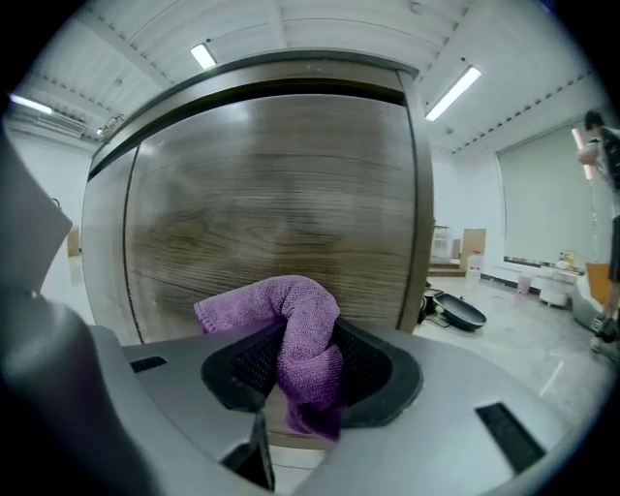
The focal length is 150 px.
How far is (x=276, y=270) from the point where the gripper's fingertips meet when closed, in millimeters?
42

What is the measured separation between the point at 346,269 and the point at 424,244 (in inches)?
2.90

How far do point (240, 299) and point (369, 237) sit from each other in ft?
0.370

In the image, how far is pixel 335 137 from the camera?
0.107m

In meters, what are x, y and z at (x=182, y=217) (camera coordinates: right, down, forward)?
(-0.129, -0.030, 0.119)

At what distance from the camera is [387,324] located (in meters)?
0.127

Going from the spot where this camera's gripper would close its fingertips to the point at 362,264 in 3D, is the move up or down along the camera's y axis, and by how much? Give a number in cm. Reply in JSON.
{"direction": "up", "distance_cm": 3.9}

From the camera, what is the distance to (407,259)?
112 mm

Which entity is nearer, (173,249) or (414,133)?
(414,133)

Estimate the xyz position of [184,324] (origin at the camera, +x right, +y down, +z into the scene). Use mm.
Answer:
(-150, 91, 131)

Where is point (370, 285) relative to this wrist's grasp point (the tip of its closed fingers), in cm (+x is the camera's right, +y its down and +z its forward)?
(5.7, -2.2, 0.9)

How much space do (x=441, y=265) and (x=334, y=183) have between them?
3.305m

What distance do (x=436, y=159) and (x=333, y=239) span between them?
4.510m

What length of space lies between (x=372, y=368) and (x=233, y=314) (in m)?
0.102

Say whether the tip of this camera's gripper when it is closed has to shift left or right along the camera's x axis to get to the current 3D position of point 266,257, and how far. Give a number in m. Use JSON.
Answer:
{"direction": "left", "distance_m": 0.029}

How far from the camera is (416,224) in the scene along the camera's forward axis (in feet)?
0.356

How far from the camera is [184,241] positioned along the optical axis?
12.1cm

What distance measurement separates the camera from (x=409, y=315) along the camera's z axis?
12.5cm

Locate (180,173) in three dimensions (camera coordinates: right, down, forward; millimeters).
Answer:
(-138, -78, 116)

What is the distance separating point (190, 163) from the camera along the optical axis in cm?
11.4

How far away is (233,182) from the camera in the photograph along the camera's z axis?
0.374ft

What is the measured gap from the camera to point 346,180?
0.110 meters
